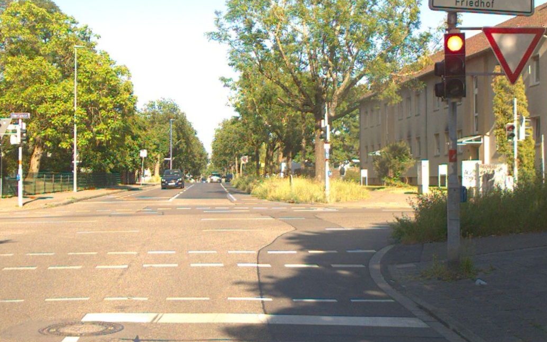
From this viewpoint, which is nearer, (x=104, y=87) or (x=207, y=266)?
(x=207, y=266)

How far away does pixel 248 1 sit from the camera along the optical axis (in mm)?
38043

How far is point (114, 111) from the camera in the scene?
184ft

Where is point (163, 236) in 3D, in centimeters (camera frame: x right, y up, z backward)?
(-235, -134, -1820)

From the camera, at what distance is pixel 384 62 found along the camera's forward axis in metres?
36.9

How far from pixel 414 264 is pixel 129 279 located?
14.2 feet

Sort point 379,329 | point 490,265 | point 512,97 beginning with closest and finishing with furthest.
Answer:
point 379,329
point 490,265
point 512,97

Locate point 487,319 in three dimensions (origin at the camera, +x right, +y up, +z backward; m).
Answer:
(2.09, -1.39, -8.52)

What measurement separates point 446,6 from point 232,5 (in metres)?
29.2

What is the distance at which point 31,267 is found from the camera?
42.7 feet

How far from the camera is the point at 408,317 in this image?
29.0 ft

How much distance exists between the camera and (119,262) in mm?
13400

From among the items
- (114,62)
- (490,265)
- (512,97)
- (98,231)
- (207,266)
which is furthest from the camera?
(114,62)

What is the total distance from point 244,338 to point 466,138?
40.9 m

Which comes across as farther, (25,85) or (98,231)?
(25,85)

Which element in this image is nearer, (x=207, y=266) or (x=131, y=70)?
(x=207, y=266)

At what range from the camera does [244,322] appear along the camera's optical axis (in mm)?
8317

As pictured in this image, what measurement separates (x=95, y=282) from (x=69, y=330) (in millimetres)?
3223

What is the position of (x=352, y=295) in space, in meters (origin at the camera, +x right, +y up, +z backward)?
(0.93, -1.40, -10.19)

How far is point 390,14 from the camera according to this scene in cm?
3598

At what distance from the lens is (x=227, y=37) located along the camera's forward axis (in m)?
40.4

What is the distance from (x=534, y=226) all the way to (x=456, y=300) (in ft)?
22.6

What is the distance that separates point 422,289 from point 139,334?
13.7ft
